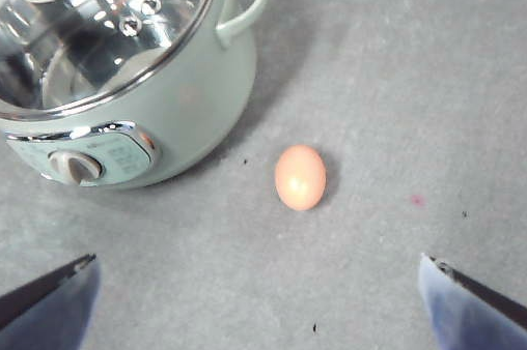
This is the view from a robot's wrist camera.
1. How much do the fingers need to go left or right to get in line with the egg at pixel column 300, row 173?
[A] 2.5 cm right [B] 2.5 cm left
[A] 2.5 cm right
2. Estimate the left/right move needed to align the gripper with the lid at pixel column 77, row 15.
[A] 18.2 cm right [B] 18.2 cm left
[B] 18.2 cm left
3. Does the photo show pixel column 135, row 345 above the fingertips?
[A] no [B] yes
[A] no
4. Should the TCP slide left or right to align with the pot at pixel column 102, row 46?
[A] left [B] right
[A] left
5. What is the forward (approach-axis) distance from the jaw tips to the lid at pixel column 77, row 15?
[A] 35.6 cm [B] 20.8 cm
[A] 35.6 cm
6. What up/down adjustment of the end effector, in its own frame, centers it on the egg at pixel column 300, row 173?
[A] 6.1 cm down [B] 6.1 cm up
[A] 6.1 cm down
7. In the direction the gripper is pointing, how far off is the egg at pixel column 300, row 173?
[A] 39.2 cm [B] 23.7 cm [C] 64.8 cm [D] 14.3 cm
[B] 23.7 cm
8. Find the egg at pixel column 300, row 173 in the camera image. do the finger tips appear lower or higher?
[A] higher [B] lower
[B] lower
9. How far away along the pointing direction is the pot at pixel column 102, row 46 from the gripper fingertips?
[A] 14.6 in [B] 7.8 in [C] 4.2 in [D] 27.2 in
[A] 14.6 in
